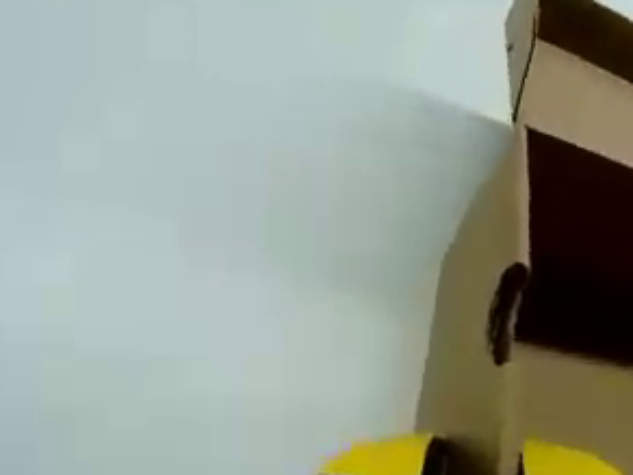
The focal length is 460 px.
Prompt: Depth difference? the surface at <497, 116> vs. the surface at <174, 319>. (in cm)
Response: 11.2 cm

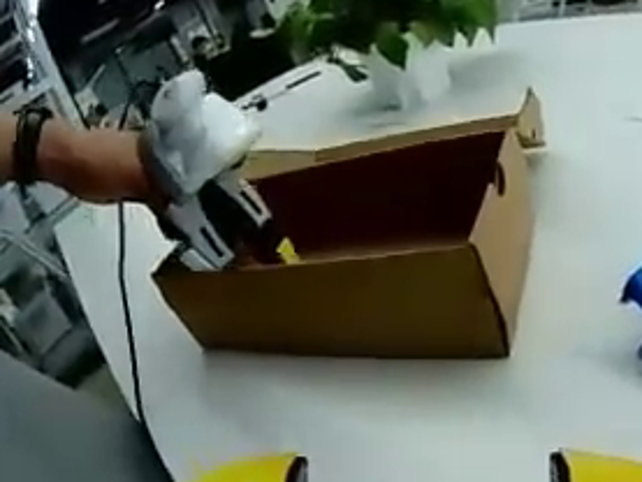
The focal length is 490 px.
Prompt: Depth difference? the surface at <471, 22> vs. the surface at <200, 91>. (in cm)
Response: 37.2 cm

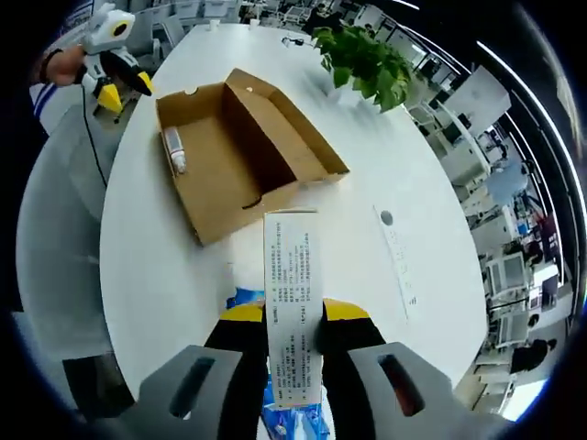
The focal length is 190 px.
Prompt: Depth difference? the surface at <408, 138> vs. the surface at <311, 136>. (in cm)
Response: 26.3 cm

